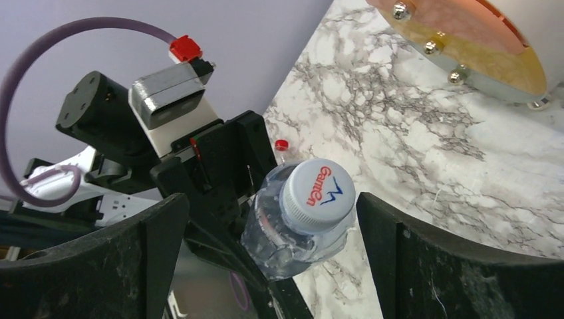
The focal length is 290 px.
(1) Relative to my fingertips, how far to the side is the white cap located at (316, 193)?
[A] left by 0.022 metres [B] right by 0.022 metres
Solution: B
